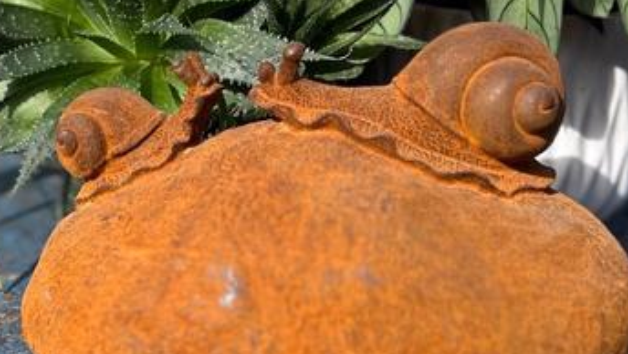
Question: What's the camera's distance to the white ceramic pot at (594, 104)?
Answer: Roughly 79.2 cm.

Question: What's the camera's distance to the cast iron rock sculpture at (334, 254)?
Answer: Roughly 61.1 cm.

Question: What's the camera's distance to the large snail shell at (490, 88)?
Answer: Roughly 63.8 cm.

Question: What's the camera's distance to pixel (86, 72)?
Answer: Roughly 73.9 cm.

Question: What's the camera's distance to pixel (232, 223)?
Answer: Roughly 62.0 cm.

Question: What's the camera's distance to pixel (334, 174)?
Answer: Roughly 63.0 cm.

